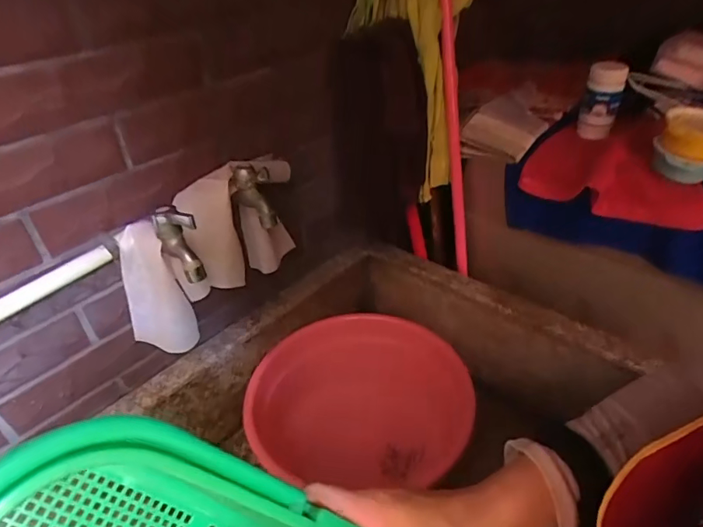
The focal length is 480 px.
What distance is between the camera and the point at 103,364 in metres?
0.61

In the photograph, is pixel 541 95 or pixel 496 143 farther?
pixel 541 95

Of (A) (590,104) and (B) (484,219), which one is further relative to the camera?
(B) (484,219)

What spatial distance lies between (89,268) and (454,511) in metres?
0.47

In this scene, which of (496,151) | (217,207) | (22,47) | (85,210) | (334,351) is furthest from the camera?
(334,351)

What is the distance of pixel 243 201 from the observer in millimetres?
628

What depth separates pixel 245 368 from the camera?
0.81m

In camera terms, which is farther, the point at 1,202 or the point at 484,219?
the point at 484,219

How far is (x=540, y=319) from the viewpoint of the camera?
0.76 m

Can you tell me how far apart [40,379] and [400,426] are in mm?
580

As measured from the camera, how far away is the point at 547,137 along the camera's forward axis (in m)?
0.80

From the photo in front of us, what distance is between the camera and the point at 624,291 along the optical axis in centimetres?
82.3

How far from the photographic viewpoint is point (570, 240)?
2.459ft

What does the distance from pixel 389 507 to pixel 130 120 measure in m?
0.46

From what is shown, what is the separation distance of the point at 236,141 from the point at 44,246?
0.34m

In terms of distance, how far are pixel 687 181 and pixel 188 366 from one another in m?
0.75

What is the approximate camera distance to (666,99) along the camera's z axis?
0.83 metres

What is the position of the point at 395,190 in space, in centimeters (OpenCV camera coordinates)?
(8.0, -13.3, 86.9)

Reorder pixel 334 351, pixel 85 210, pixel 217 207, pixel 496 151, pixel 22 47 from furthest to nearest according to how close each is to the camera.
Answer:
pixel 334 351
pixel 496 151
pixel 217 207
pixel 85 210
pixel 22 47

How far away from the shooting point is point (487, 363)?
0.87 m

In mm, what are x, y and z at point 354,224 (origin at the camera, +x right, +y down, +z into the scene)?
(5, -74, 895)

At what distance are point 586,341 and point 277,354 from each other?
505mm

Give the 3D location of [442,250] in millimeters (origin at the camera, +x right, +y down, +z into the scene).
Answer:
(193, -27, 1007)
